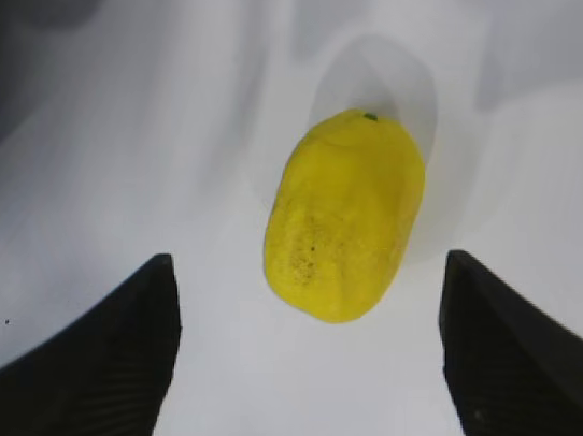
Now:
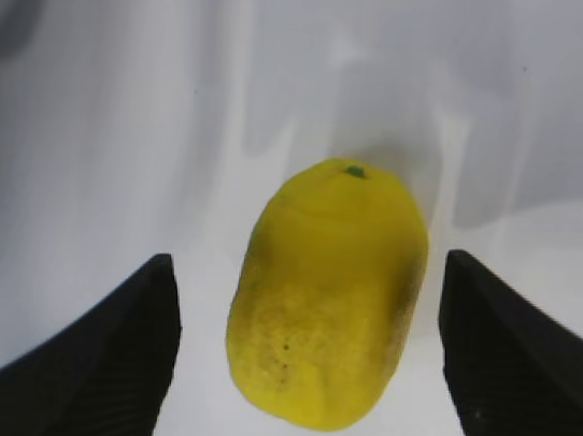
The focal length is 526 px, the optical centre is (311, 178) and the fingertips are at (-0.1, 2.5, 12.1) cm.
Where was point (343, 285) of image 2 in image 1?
[359, 198]
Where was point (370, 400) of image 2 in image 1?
[377, 293]
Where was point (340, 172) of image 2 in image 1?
[358, 117]
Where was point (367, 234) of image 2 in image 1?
[379, 160]
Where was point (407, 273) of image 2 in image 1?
[408, 193]
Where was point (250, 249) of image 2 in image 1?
[285, 176]
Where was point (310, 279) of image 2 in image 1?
[334, 194]
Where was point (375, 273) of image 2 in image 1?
[384, 191]
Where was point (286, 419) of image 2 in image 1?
[308, 312]
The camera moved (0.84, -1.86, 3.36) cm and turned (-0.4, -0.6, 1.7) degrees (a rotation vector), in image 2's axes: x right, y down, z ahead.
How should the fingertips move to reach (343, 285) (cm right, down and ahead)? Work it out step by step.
Match in image 1: (359, 198)
Lens distortion: small
With the camera's turn undone = (359, 198) rotated by (0.4, 0.6, -1.7) degrees = (365, 193)
Parallax in y = 193 - 285 = -92 px
Pixels from centre = 193 - 178 = 15 px
Depth = (focal length * move down - pixels from centre * move ahead) / parallax = (526 * (-1.86) - 15 * 3.36) / (-92) = (-978.36 - 50.4) / (-92) = -1028.76 / (-92) = 11.2 cm
Right of the camera = (x - centre x) * depth / focal length = (343 - 311) * 11.2 / 526 = 0.7 cm
Down from the camera = (y - centre y) * depth / focal length = (285 - 178) * 11.2 / 526 = 2.3 cm
Offset = (right, down, depth) - fingertips = (0.7, 2.3, 11.2) - (-0.1, 2.5, 12.1) = (0.8, -0.2, -0.9) cm
Is that point where the fingertips would close? yes
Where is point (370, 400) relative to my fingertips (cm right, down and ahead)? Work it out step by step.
Match in image 1: (377, 293)
Lens distortion: small
With the camera's turn undone = (377, 293) rotated by (0.4, 0.6, -1.7) degrees = (386, 287)
Parallax in y = 287 - 400 = -113 px
Pixels from centre = 287 - 178 = 109 px
Depth = (focal length * move down - pixels from centre * move ahead) / parallax = (526 * (-1.86) - 109 * 3.36) / (-113) = (-978.36 - 366.24) / (-113) = -1344.6 / (-113) = 11.9 cm
Right of the camera = (x - centre x) * depth / focal length = (370 - 311) * 11.9 / 526 = 1.3 cm
Down from the camera = (y - centre y) * depth / focal length = (400 - 178) * 11.9 / 526 = 5.0 cm
Offset = (right, down, depth) - fingertips = (1.3, 5.0, 11.9) - (-0.1, 2.5, 12.1) = (1.4, 2.5, -0.2) cm
Is that point where the fingertips would close? no
